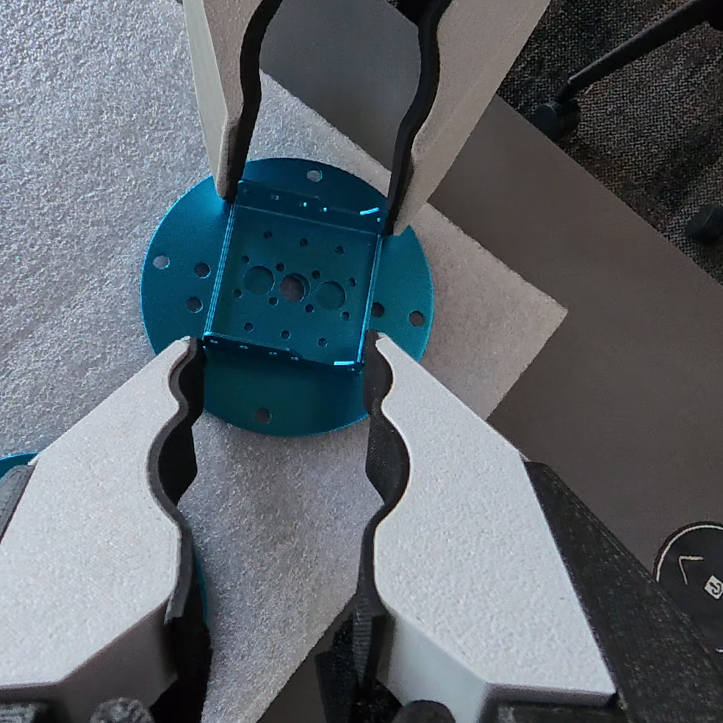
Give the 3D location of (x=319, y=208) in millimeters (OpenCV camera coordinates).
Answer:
(-13, -41, 163)

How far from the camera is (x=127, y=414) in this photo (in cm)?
10.0

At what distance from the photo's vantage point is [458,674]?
6.4 cm

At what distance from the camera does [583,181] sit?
198 mm

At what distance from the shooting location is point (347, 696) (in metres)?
0.143

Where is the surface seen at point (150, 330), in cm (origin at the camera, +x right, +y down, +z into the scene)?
(-5.7, -0.8, 15.2)

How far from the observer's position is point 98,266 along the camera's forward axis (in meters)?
0.154

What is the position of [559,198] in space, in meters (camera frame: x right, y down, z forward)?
(0.058, -0.049, 0.195)

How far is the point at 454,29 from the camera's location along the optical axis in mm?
134

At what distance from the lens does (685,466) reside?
0.181m

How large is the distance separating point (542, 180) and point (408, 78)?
0.052 meters

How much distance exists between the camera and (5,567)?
70 millimetres

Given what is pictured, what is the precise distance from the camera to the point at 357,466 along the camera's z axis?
0.156 meters
